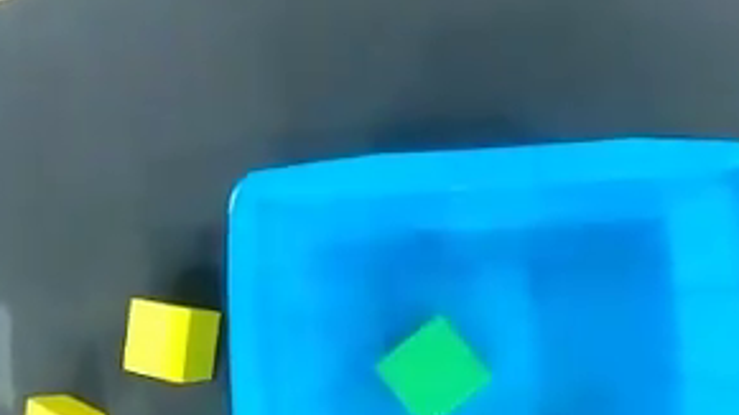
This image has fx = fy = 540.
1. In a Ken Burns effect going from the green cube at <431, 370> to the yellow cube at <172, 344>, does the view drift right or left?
left
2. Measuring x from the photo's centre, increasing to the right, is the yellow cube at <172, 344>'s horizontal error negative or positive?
negative
